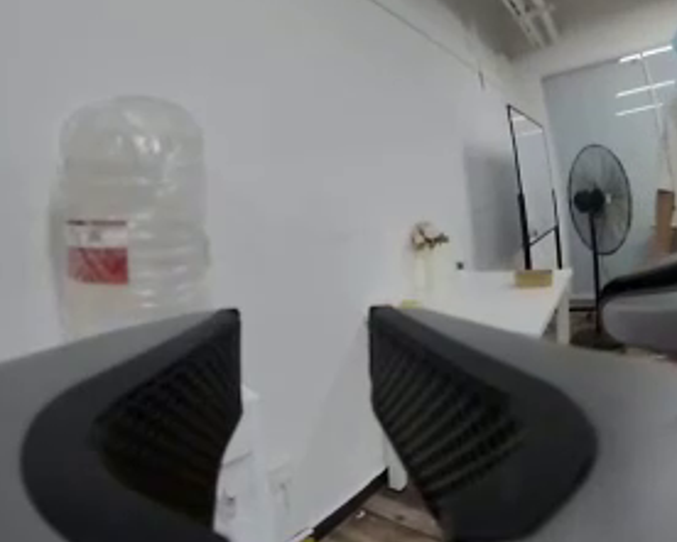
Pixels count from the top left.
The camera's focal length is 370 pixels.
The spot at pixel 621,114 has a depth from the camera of 2.83 m.
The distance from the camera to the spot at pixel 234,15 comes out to 0.84 m.
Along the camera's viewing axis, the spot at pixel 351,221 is 1.29 m out.
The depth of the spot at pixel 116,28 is 0.61 m.
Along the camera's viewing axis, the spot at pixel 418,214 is 1.65 m out.
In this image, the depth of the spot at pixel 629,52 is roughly 2.58 m.
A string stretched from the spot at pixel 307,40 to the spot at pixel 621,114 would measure 3.35 m.
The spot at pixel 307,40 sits 1.06 m from the camera.
